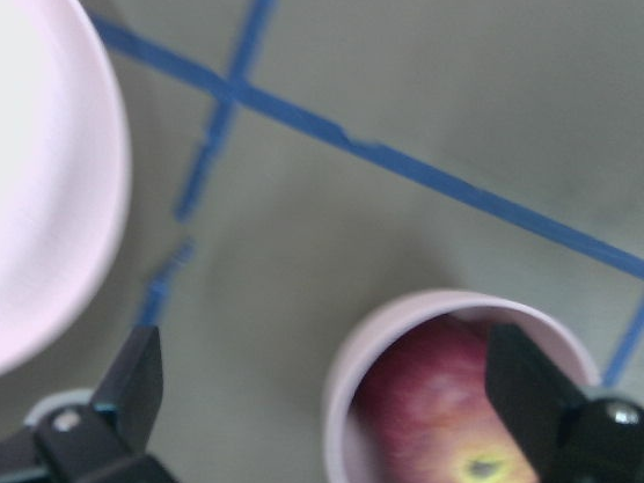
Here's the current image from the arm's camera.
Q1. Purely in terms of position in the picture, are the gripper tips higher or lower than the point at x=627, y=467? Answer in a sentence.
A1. In the picture, the gripper tips appear higher than the point at x=627, y=467.

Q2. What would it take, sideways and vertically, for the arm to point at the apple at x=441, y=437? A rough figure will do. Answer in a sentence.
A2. For a straight-on approach to the apple at x=441, y=437, shift the end effector 5 centimeters to the right and 6 centimeters down.

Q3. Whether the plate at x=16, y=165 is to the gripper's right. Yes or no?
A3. No

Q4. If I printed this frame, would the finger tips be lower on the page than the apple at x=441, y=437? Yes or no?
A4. No.

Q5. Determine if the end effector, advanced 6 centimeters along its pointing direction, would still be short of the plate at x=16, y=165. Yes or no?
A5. Yes

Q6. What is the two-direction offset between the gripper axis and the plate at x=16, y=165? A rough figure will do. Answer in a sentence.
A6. To center the plate at x=16, y=165 on the tool axis, the gripper moves 13 centimeters to the left and 4 centimeters up.

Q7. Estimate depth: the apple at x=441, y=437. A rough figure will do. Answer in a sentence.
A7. The camera sees the apple at x=441, y=437 at a depth of 21 centimeters.

